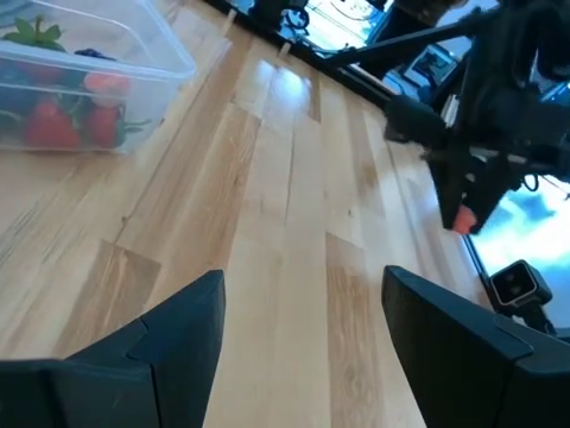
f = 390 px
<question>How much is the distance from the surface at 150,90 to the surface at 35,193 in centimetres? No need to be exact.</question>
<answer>10 cm</answer>
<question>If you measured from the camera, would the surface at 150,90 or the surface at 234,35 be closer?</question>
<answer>The surface at 150,90</answer>
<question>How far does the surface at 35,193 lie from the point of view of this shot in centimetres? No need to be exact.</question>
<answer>23 cm</answer>
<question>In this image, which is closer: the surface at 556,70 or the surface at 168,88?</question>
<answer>The surface at 168,88</answer>
